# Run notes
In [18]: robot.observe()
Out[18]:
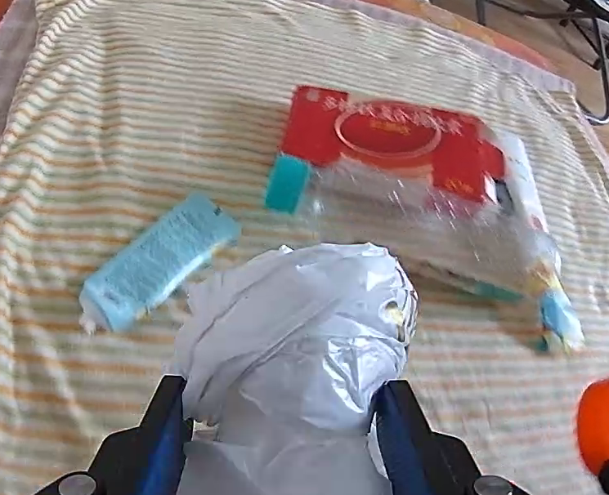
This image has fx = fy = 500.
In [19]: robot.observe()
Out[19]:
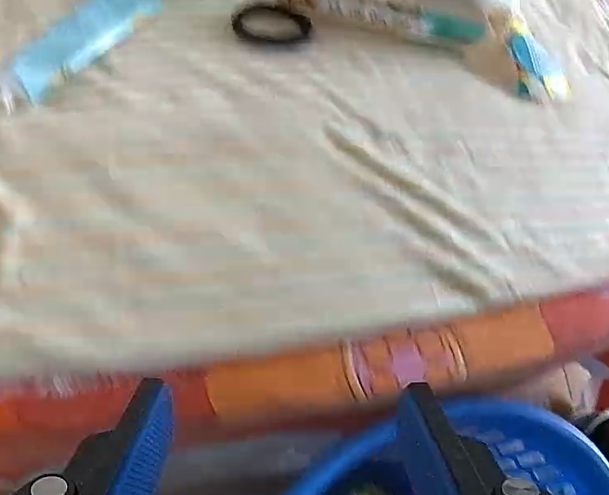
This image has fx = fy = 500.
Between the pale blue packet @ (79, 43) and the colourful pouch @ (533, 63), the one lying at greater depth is the colourful pouch.
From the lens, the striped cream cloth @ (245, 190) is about 21.0 centimetres away.
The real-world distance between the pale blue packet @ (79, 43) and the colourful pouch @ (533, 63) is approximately 25.4 centimetres.
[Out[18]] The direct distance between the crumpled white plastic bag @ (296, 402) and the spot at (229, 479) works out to 2.1 centimetres.
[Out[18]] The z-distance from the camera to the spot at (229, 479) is 9.2 centimetres.
